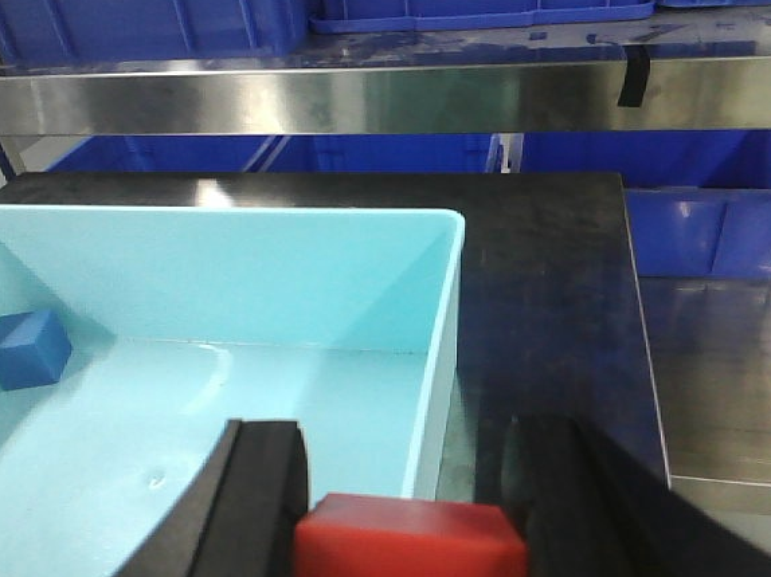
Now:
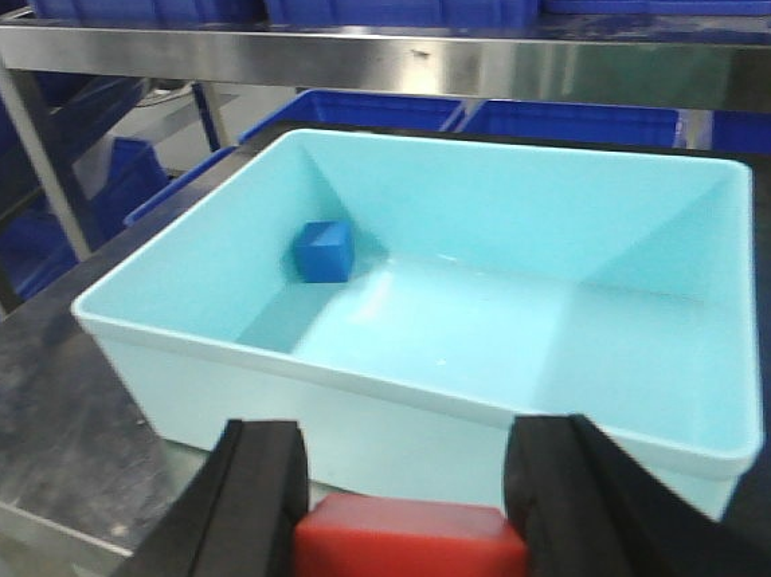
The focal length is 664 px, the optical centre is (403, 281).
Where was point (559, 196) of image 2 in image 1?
[283, 260]
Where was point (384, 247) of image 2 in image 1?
[109, 331]
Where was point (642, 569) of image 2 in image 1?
on the gripper
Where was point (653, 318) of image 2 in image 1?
[400, 385]
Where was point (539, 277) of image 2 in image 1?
[285, 347]
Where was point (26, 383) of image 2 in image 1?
out of view
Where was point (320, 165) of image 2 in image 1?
[8, 246]
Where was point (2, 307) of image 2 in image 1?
out of view
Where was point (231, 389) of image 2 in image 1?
out of view
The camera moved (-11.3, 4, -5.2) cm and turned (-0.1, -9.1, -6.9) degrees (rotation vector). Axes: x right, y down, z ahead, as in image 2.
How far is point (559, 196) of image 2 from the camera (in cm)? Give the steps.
Same point in image 1: (283, 260)
Lens distortion: small
Without the rotation = (283, 260) rotated by (0.1, 9.1, 6.9) degrees = (393, 251)
Parallax in x = 393 - 559 = -166 px
Pixels from centre = 393 - 403 = -10 px
Depth = (focal length × move right - pixels from centre × move ahead) / parallax = (664 × (-11.3) - (-10) × (-5.2)) / (-166) = (-7503.2 - 52) / (-166) = -7555.2 / (-166) = 45.5 cm
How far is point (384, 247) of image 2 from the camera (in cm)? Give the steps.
Same point in image 1: (109, 331)
Lens distortion: small
Without the rotation = (109, 331) rotated by (0.1, 9.1, 6.9) degrees = (224, 300)
Parallax in x = 224 - 384 = -160 px
Pixels from centre = 224 - 403 = -179 px
Depth = (focal length × move right - pixels from centre × move ahead) / parallax = (664 × (-11.3) - (-179) × (-5.2)) / (-160) = (-7503.2 - 930.8) / (-160) = -8434 / (-160) = 52.7 cm
